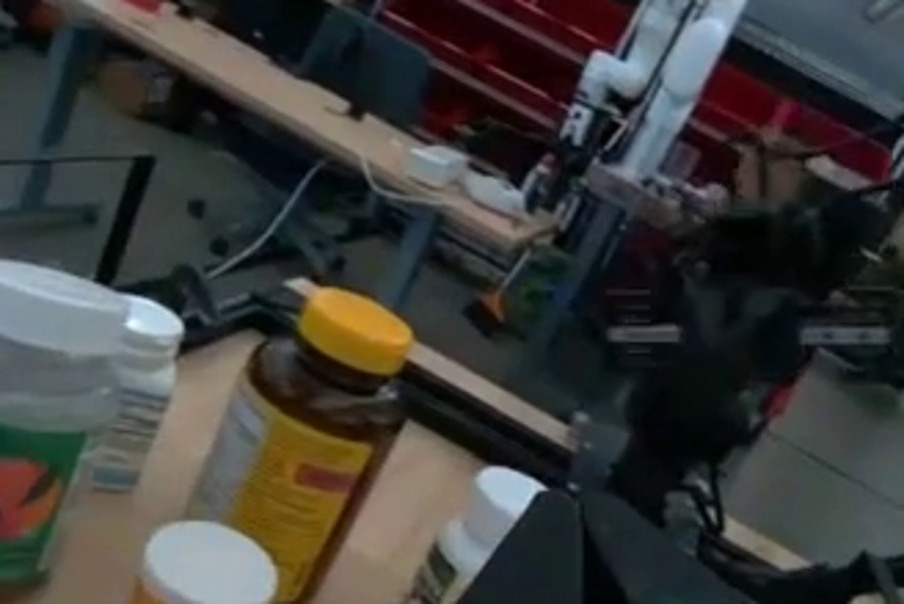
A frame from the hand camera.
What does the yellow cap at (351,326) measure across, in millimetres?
I'd put it at 46 millimetres.
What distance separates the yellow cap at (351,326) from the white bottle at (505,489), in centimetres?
Approximately 9.8 centimetres.
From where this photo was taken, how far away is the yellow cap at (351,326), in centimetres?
Roughly 36.5 centimetres from the viewpoint.
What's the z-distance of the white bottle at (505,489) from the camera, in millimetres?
Somewhere near 394 millimetres.
